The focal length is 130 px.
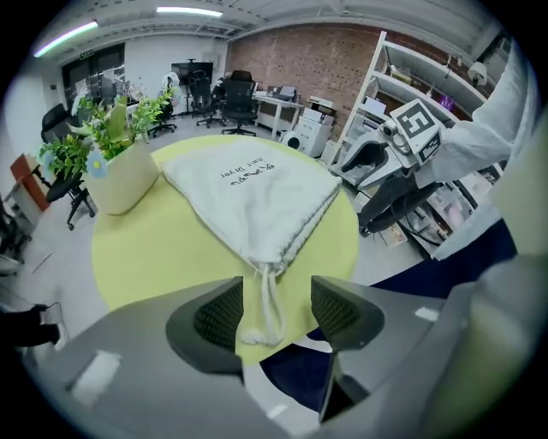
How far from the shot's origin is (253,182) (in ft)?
0.666

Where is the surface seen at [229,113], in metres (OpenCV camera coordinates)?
(-0.744, -1.636, 1.699)

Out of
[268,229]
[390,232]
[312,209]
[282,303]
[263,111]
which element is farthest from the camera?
[263,111]

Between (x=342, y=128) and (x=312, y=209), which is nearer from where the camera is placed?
(x=312, y=209)

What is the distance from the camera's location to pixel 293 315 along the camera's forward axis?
4.13 inches

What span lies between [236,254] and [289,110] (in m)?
2.969

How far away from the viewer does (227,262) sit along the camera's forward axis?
12.6 centimetres

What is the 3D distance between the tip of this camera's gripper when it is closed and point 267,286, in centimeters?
2.1

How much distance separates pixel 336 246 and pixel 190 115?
5237 millimetres

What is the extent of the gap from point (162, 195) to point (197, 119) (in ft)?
13.736

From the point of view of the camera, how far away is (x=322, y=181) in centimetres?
23.6

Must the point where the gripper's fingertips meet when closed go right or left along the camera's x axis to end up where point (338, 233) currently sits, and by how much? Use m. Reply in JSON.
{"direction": "right", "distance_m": 0.087}

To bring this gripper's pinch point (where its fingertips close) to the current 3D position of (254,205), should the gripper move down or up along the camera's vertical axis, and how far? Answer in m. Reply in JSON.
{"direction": "up", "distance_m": 0.067}

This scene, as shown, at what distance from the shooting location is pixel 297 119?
2128 mm

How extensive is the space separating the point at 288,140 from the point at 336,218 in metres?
1.760

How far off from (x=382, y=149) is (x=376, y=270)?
1.138m

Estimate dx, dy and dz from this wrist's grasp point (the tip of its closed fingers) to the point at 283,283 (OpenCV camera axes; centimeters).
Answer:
(0.0, 1.6, 1.3)

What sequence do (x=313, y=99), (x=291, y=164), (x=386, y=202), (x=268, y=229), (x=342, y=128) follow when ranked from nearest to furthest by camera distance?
(x=268, y=229) → (x=291, y=164) → (x=386, y=202) → (x=313, y=99) → (x=342, y=128)

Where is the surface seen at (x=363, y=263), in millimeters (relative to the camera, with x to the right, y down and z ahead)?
(732, 406, 929)

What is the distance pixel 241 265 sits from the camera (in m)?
0.127

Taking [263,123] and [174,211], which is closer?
[174,211]

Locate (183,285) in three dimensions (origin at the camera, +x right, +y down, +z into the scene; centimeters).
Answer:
(-9.0, 6.9, 10.1)

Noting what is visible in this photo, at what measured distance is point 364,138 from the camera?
0.681ft

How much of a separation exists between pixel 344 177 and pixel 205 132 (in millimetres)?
2607

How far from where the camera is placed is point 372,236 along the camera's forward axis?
45.66 inches

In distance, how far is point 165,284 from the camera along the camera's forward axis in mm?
96

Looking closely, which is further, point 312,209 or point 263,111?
point 263,111
